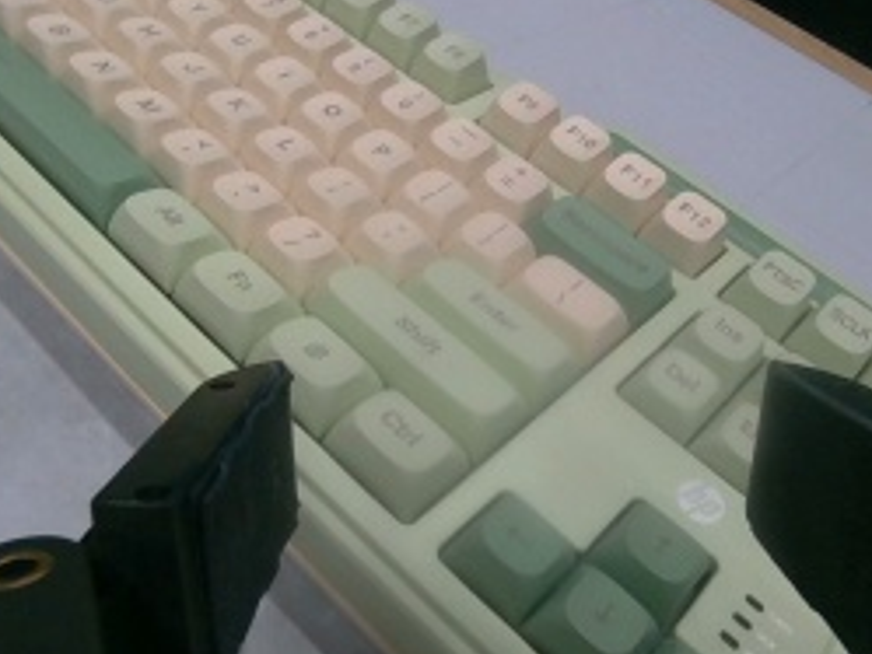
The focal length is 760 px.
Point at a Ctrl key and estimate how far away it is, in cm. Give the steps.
Pixel: (390, 445)
Edge pixels: (353, 409), (440, 495)
Size in the image = sqrt((440 - 353)**2 + (495 - 409)**2) = 122 px
Physical size ~ 2.3 cm
Depth = focal length * physical size / size in the image = 760 * 2.3 / 122 = 14.3 cm
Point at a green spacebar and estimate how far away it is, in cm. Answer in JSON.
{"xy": [29, 106], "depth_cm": 17.3}
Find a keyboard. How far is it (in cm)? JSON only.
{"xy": [257, 162], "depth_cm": 18.2}
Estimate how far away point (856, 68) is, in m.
0.453
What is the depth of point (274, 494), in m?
0.091
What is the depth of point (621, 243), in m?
0.184
